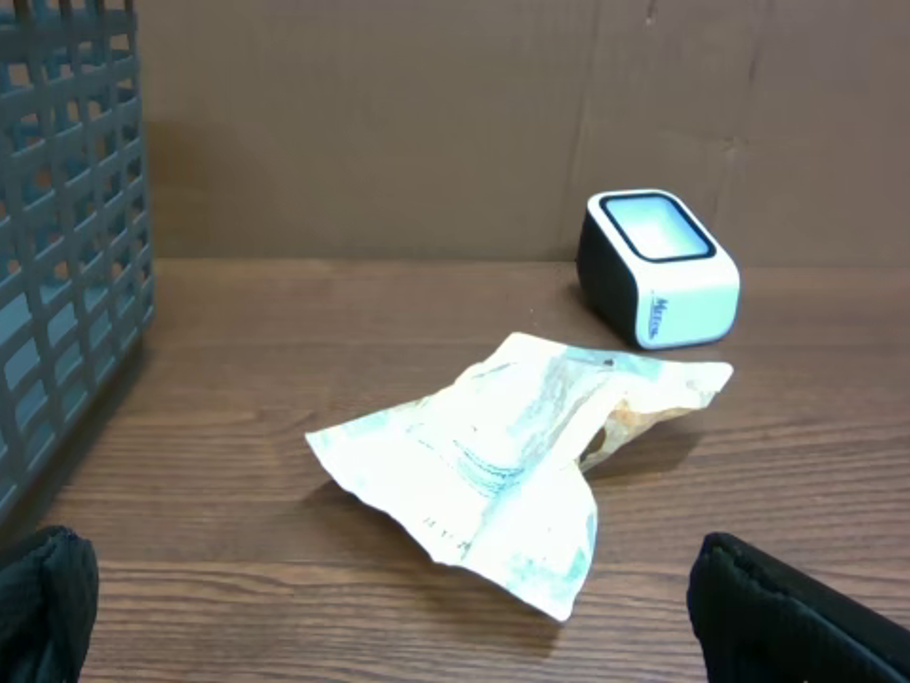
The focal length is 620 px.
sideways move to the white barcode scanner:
Right: 19.9 cm.
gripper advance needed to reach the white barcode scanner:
36.3 cm.
